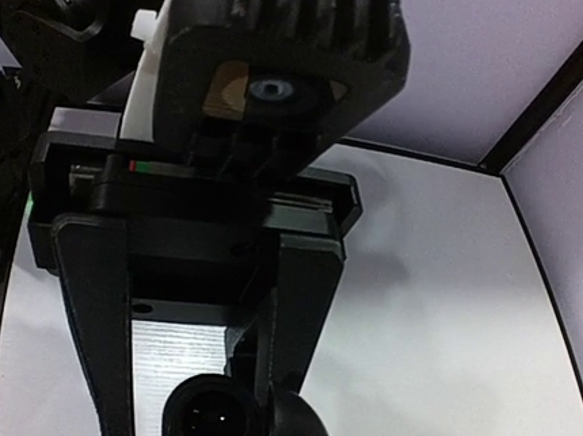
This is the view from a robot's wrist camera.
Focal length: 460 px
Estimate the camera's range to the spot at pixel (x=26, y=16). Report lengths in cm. 16.7 cm, roughly.
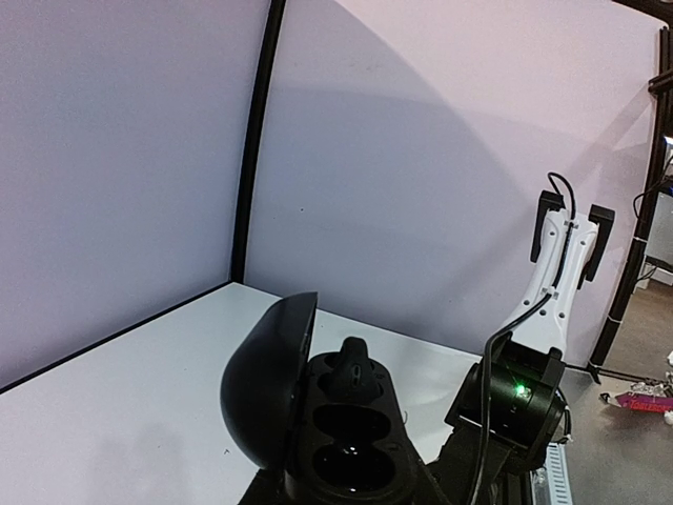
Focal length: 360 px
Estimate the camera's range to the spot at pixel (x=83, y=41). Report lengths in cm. 41.5 cm, roughly.
